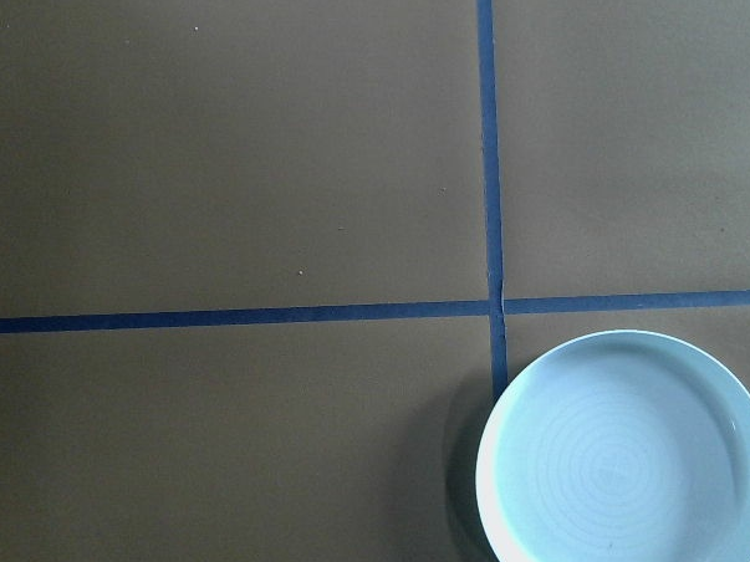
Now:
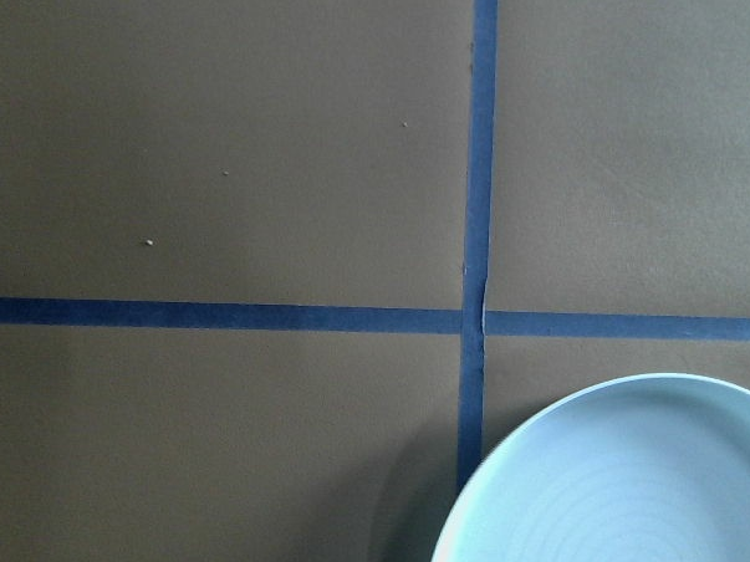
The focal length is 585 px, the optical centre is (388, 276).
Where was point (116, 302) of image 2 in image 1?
[284, 309]
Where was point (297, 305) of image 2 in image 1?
[387, 303]
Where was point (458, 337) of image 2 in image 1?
[487, 317]
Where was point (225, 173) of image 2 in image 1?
[340, 229]
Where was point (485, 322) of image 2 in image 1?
[504, 306]
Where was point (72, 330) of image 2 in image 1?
[261, 326]
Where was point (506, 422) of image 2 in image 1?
[522, 368]
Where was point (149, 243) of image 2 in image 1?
[301, 273]
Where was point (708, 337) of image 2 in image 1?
[655, 306]
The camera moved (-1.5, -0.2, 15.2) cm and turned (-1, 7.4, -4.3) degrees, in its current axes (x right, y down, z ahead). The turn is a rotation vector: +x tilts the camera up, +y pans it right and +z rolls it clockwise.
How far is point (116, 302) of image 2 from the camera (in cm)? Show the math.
Same point in image 1: (284, 309)
Lens distortion: small
With the camera's turn undone = (284, 309) rotated by (1, -7.4, 4.3) degrees = (202, 289)
Shift in x = 202 - 116 = 86 px
Pixels from centre = 202 - 388 = -186 px
Depth = (focal length * move right - pixels from centre * move ahead) / shift = (585 * (-1.5) - (-186) * 15.2) / 86 = (-877.5 - (-2827.2)) / 86 = 1949.7 / 86 = 22.7 cm
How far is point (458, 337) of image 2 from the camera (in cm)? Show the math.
Same point in image 1: (487, 317)
Lens distortion: small
With the camera's turn undone = (487, 317) rotated by (1, -7.4, 4.3) degrees = (408, 311)
Shift in x = 408 - 458 = -50 px
Pixels from centre = 408 - 388 = 20 px
Depth = (focal length * move right - pixels from centre * move ahead) / shift = (585 * (-1.5) - 20 * 15.2) / (-50) = (-877.5 - 304) / (-50) = -1181.5 / (-50) = 23.6 cm
